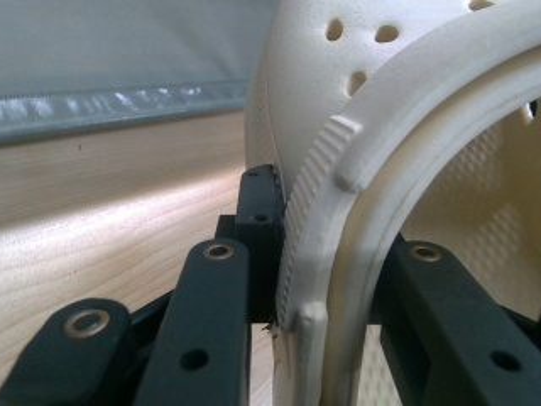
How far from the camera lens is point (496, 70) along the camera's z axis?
68mm

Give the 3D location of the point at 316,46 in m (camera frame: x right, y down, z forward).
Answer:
(0.014, -0.048, 0.112)

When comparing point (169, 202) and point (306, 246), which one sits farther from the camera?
point (169, 202)

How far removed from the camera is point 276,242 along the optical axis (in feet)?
0.273

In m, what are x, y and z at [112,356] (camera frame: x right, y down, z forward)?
(-0.023, 0.022, 0.054)

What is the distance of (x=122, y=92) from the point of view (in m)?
0.279

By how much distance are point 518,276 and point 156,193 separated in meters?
0.226

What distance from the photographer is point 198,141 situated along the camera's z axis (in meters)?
0.310

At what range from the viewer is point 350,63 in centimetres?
10.3

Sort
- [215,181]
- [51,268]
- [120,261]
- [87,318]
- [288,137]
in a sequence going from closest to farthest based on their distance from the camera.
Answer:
[87,318] → [288,137] → [51,268] → [120,261] → [215,181]

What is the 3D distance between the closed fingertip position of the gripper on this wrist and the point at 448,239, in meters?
0.086

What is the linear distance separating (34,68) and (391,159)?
26.4cm

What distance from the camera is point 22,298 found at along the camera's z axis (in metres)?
0.203

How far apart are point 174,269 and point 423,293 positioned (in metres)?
0.221

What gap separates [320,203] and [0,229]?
0.211m

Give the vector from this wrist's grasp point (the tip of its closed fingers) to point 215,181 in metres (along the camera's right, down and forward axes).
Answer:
(-0.057, -0.020, 0.195)

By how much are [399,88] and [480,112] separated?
0.053 ft

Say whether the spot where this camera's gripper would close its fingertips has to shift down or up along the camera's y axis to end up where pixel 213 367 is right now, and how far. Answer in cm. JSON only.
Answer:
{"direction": "down", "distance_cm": 2.0}

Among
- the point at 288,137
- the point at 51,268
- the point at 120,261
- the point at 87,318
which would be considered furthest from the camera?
the point at 120,261

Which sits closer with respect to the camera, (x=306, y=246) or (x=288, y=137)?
(x=306, y=246)

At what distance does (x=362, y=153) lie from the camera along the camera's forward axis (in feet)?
0.220

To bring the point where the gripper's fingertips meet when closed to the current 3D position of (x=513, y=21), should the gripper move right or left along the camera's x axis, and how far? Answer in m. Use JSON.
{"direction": "right", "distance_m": 0.031}

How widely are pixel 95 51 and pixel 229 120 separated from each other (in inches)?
4.67

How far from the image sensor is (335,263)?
0.074m

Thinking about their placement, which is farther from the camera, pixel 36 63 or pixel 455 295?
pixel 36 63

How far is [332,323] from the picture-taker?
0.076m

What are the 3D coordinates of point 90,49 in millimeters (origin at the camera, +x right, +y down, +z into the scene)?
(-135, -115, 276)
